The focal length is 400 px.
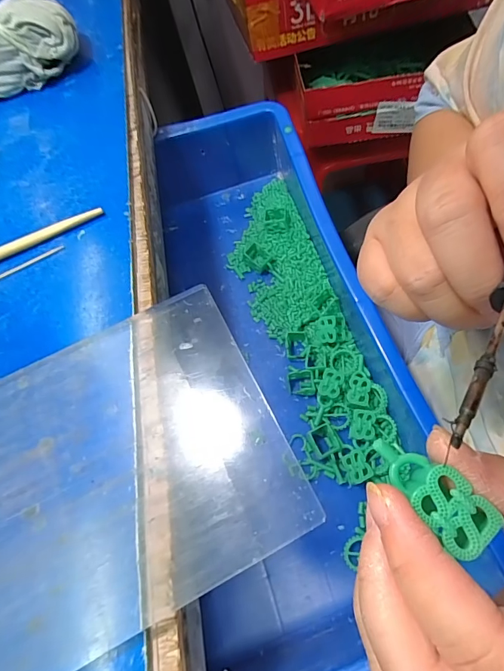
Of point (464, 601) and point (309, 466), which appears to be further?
point (309, 466)

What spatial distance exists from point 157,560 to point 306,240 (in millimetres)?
297

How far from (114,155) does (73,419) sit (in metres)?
0.179

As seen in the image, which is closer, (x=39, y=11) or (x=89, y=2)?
(x=39, y=11)

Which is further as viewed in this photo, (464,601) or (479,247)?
(479,247)

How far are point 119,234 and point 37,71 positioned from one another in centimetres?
15.8

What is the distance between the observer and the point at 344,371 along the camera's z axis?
33.2 centimetres

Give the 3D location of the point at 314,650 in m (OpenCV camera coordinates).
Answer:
(0.042, 0.201, 0.242)

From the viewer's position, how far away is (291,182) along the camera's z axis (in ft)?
1.375

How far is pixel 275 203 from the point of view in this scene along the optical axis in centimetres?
41.1

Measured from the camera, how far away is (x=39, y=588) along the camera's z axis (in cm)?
17.4

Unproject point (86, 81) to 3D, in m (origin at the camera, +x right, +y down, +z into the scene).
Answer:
(-0.118, -0.189, 0.326)

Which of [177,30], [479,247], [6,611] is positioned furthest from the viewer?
[177,30]

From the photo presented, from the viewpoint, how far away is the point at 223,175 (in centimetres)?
42.0

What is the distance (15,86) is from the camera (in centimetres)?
32.0

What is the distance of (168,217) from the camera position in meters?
0.433

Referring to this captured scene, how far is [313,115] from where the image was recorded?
59.0 centimetres

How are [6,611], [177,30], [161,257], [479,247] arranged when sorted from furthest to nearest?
[177,30], [161,257], [6,611], [479,247]

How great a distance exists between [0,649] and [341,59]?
30.14 inches

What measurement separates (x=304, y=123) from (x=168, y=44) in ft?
1.304

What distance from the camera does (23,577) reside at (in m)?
0.178

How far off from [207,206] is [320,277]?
0.150 m

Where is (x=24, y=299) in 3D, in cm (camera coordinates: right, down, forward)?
(-12.4, -1.9, 24.6)
